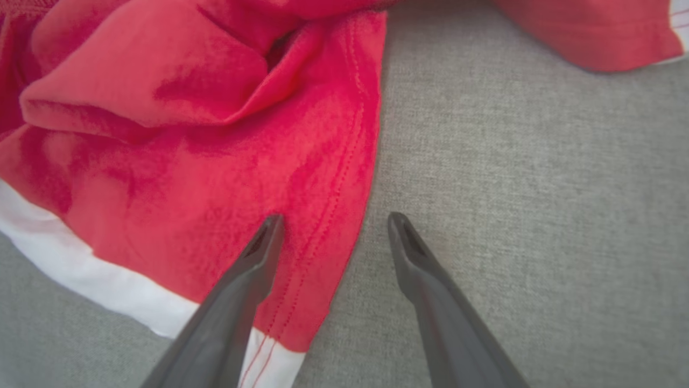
Which is closer to the camera if you compare the garment seen at (188, 162) and the spot at (400, 218)?
=> spot at (400, 218)
Measure the straight-line distance from the garment seen at (188, 162) to the spot at (402, 325). Answer in inches. Roughly is fine.
=> 5
How far from the camera would you say the spot at (586, 301) is? Answer in inches. Roughly is fine.
=> 3
